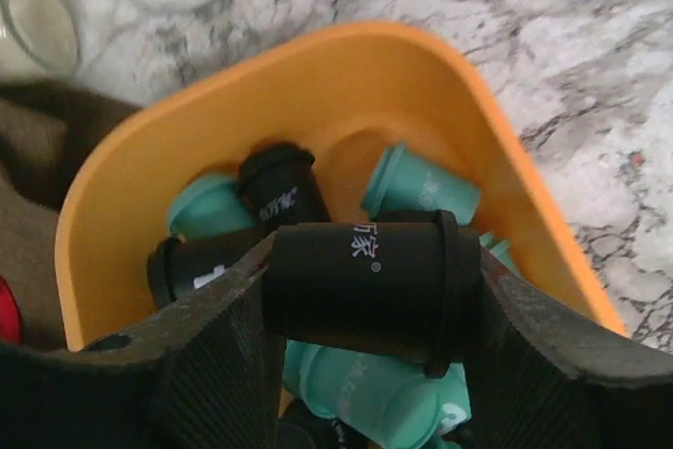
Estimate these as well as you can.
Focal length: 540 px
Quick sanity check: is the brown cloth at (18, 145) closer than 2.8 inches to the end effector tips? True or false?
false
